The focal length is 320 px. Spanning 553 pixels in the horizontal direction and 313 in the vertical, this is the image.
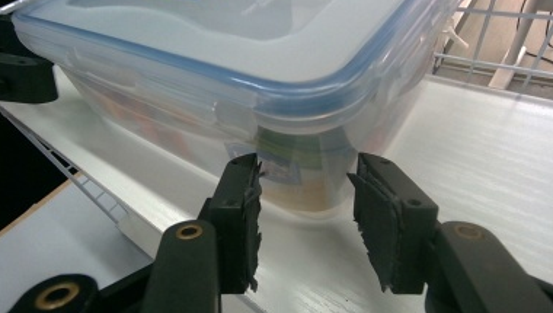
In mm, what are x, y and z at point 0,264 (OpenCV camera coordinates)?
(-348, 136, 399)

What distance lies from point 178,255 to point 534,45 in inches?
72.84

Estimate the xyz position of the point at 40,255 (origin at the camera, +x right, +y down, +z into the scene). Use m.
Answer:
(-0.297, 0.125, 0.397)

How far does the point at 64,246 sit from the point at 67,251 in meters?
0.010

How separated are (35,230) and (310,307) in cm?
46.5

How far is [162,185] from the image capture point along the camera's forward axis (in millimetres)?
156

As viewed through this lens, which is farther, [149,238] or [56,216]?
[56,216]

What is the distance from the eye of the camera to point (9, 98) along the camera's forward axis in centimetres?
16.9

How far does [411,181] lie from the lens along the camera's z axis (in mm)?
82

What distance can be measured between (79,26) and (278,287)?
127 millimetres

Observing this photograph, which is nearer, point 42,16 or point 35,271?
point 42,16

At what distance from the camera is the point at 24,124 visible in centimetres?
22.0

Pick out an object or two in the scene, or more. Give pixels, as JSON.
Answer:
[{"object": "box", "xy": [213, 67]}]

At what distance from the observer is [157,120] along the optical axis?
5.88 inches

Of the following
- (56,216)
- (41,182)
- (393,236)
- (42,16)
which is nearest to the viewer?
(393,236)

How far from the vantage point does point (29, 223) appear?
1.437ft

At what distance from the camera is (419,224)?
7.1 centimetres

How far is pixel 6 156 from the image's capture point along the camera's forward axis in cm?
100.9
